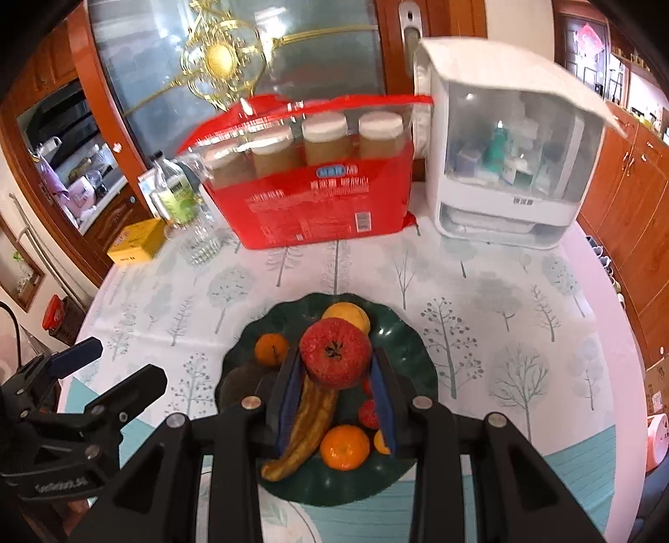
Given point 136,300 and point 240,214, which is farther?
point 136,300

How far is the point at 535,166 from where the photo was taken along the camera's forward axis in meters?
0.231

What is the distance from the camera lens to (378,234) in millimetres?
391

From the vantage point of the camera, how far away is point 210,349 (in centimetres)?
31.9

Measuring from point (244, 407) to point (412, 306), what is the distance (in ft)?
0.889

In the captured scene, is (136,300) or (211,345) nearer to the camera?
(211,345)

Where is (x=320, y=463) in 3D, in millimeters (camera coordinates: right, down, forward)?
(-16, 178, 215)

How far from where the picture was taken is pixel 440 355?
0.885ft

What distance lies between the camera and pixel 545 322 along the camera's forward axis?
260 millimetres

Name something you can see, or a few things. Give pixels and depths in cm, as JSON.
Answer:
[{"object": "dark green scalloped plate", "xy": [412, 347], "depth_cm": 25.9}]

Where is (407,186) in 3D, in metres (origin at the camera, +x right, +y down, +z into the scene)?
(0.101, -0.141, 0.329)

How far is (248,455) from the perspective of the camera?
0.058 m

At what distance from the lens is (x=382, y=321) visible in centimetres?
28.3

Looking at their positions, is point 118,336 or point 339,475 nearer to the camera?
point 339,475

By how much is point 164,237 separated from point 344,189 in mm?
466

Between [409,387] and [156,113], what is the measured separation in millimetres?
687

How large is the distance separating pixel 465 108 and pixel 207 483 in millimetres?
531

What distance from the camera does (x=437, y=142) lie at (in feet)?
0.868
